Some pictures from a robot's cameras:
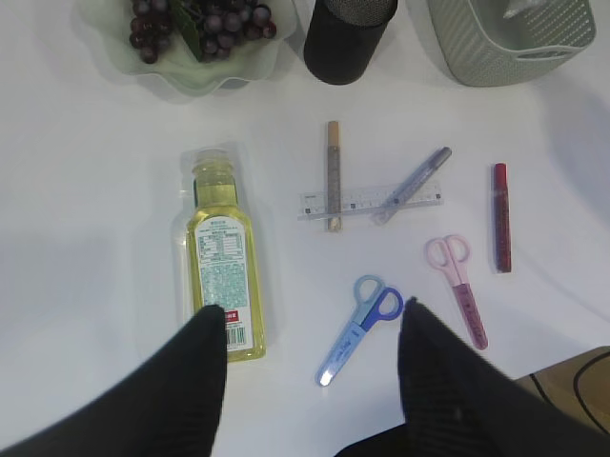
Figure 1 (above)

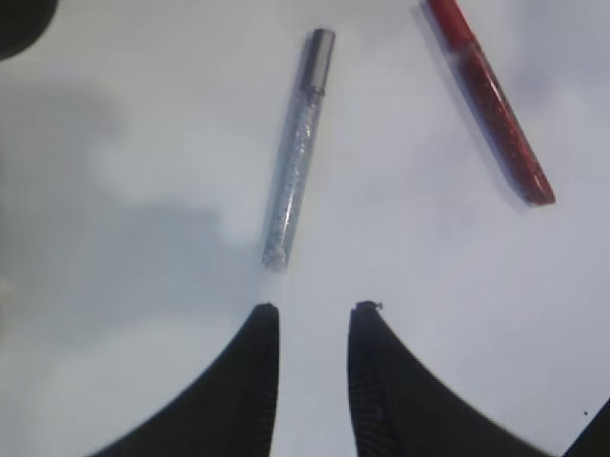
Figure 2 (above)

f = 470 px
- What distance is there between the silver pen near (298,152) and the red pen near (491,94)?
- about 4.1 inches
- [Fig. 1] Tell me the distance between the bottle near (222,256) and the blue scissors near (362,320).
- about 6.3 inches
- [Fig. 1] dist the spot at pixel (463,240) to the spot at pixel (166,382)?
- about 19.1 inches
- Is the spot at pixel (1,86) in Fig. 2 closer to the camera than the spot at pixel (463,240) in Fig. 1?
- yep
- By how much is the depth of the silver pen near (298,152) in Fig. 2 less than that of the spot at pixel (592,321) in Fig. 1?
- 10.7 inches
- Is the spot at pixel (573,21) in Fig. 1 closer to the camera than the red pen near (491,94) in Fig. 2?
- nope
